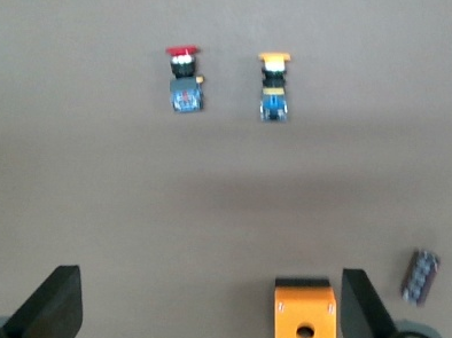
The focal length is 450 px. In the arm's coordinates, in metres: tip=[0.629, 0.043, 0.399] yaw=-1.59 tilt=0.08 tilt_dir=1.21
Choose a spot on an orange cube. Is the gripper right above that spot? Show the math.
Orange cube: pixel (305, 323)
Spot straight below the gripper: (256, 136)
Offset right in the image ≈ 0.057 m
Offset up in the image ≈ -0.218 m
Image right, in the arm's axes = (cos(yaw), sin(yaw)) = (cos(-1.59), sin(-1.59)) = (-0.019, -1.000)
Image up, in the arm's axes = (-sin(yaw), cos(yaw)) = (1.000, -0.019)
Move = offset right · image right + offset up · image up = 0.057 · (-0.019, -1.000) + (-0.218) · (1.000, -0.019) = (-0.219, -0.053) m
Goal = tip + move = (0.629, 0.043) + (-0.219, -0.053) = (0.410, -0.010) m
Distance to move = √((-0.219)² + (-0.053)²) = 0.225 m
Lined up (within 0.02 m)? 0.225 ≥ 0.02, so no
